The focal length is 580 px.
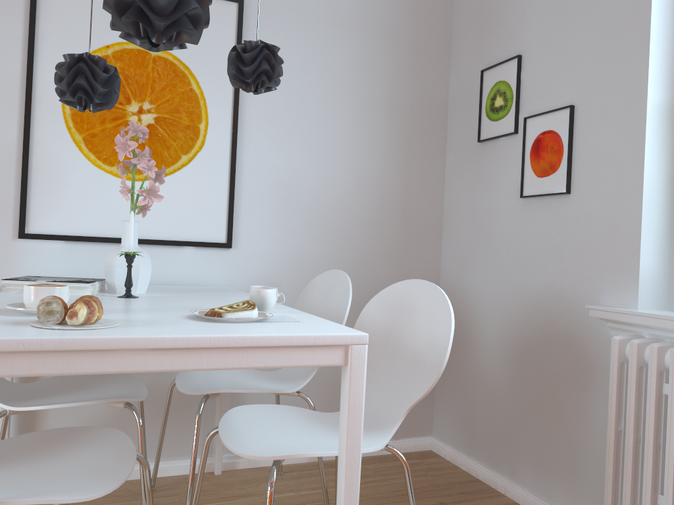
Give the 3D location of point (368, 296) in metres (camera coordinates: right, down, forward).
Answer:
(0.23, 0.23, 2.71)

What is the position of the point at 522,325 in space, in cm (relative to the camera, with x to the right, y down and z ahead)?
(80, 31, 231)

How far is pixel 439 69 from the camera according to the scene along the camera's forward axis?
283 centimetres

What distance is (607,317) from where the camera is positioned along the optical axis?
1.87 metres

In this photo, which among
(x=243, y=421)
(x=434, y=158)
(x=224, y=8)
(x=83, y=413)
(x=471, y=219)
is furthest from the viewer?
(x=434, y=158)

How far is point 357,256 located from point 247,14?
1.15m

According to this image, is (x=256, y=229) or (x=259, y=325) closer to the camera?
(x=259, y=325)

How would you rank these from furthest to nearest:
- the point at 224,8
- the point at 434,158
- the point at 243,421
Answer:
the point at 434,158, the point at 224,8, the point at 243,421

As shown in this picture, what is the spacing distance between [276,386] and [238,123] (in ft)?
3.61

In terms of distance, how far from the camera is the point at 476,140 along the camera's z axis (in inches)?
104

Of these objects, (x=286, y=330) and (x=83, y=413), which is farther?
(x=83, y=413)

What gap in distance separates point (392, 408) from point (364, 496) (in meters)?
0.78

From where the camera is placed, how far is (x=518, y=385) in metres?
2.31

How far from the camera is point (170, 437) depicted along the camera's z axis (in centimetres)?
238

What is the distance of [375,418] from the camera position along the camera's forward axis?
1.68 metres

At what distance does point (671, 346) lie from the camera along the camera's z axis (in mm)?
1644

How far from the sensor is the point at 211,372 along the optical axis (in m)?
2.21

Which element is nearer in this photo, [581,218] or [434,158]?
[581,218]

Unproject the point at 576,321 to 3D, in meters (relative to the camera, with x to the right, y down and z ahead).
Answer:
(0.91, 0.27, 2.06)

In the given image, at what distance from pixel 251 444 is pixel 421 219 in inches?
64.4

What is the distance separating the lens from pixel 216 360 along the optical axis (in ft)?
3.74

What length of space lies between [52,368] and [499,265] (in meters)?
1.88

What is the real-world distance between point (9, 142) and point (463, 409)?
2.17 m
